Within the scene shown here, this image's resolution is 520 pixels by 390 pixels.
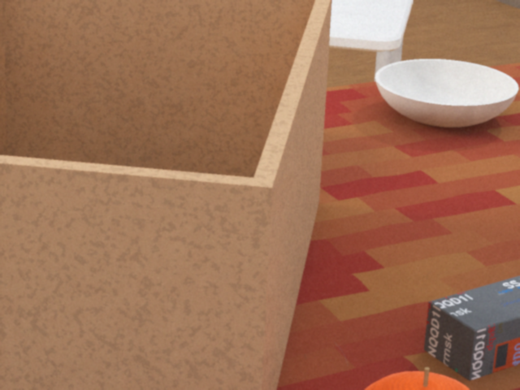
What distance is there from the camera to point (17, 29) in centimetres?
108.7

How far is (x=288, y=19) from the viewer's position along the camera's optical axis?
1.057 meters

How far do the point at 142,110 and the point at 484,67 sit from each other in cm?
40.0

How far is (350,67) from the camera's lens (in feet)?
13.442

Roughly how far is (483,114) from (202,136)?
294mm

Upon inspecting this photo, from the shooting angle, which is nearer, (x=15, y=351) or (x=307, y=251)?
(x=15, y=351)

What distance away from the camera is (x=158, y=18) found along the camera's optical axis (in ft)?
3.509

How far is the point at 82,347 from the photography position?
0.759 m

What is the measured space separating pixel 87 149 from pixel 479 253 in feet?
1.037

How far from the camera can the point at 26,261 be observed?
2.436 ft

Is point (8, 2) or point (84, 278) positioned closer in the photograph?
point (84, 278)

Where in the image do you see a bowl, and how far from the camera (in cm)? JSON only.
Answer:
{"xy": [445, 89], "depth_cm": 136.2}

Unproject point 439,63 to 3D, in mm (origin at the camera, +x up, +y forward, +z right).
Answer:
(126, 1368, 173)

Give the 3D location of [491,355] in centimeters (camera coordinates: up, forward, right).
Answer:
(-10.0, 88.3, 14.4)

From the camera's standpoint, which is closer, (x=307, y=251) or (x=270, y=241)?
(x=270, y=241)

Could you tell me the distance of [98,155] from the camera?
112.0 centimetres

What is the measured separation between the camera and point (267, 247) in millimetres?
722

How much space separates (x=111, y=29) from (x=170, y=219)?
0.387 meters
